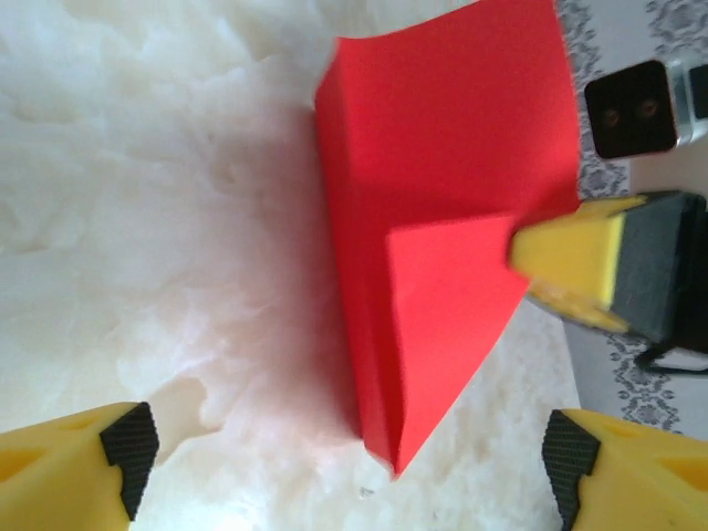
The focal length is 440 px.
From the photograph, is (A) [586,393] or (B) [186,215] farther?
(A) [586,393]

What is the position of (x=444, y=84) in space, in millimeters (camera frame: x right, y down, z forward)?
(43, -82, 191)

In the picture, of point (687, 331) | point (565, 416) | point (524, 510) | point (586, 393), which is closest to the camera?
point (565, 416)

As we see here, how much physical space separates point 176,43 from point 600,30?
0.667 meters

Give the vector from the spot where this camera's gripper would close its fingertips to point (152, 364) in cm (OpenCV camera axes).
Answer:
(-7.4, 0.2, 6.9)

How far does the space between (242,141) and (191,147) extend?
31 mm

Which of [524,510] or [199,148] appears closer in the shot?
[199,148]

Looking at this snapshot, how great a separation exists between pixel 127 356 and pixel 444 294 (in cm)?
11.8

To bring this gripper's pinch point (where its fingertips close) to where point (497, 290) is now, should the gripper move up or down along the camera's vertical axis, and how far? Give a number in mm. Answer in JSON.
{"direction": "up", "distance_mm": 26}

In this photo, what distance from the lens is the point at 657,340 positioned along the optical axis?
175 mm

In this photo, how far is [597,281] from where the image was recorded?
0.525 feet

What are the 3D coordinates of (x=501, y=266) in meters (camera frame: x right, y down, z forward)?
(0.062, -0.001, 0.173)

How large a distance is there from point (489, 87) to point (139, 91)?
147 millimetres

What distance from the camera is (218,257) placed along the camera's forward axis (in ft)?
0.636

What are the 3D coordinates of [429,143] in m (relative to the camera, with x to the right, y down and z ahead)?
(0.036, -0.055, 0.188)

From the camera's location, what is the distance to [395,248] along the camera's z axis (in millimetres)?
152

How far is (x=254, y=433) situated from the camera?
19.3cm

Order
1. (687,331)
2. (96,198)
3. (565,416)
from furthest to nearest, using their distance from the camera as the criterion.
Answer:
1. (687,331)
2. (96,198)
3. (565,416)

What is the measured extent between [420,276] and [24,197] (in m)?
0.136

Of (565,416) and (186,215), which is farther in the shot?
(186,215)

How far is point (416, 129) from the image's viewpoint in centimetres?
19.1

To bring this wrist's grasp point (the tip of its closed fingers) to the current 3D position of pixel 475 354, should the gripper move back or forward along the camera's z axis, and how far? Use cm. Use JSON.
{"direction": "forward", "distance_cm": 7.8}

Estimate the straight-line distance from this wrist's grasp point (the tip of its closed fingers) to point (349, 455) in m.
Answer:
0.157

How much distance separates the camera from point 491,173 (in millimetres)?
179

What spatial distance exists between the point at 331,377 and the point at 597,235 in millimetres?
146

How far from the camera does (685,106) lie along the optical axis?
0.184 m

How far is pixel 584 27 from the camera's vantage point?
2.092 feet
